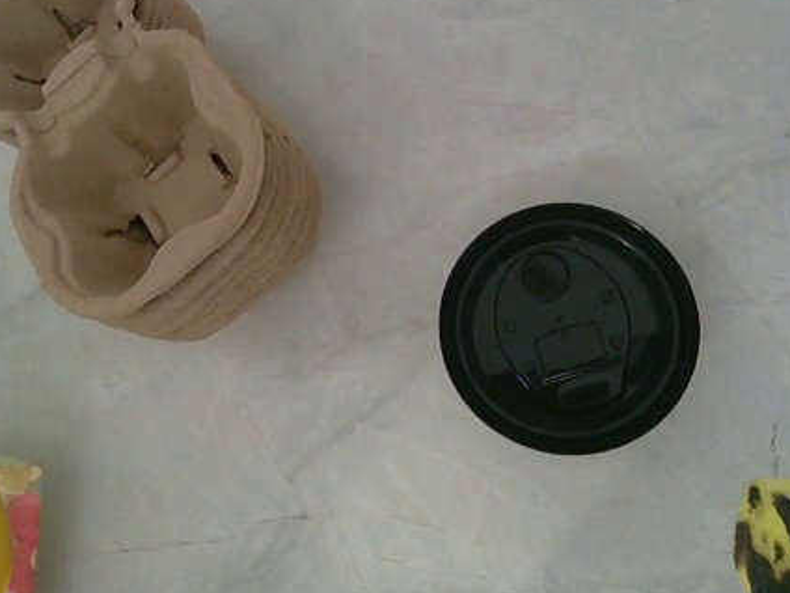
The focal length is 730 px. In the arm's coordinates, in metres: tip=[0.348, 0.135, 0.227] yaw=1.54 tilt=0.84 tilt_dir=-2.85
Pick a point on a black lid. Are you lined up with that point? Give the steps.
Black lid: pixel (569, 327)
Going straight down, the gripper lands at: (560, 498)
Error right in the image ~ 0.012 m
Error up in the image ~ 0.062 m
Image right, in the arm's axes = (cos(yaw), sin(yaw)) = (cos(1.54), sin(1.54)) = (0.031, 1.000)
Image up, in the arm's axes = (-sin(yaw), cos(yaw)) = (-1.000, 0.031)
Move = error right * image right + error up * image up = 0.012 * (0.031, 1.000) + 0.062 * (-1.000, 0.031) = (-0.062, 0.014) m
New position = tip + move = (0.348, 0.135) + (-0.062, 0.014) = (0.286, 0.149) m
Distance to move = sqrt((-0.062)**2 + 0.014**2) = 0.064 m
Lined up (within 0.02 m)? 0.064 >= 0.02, so no
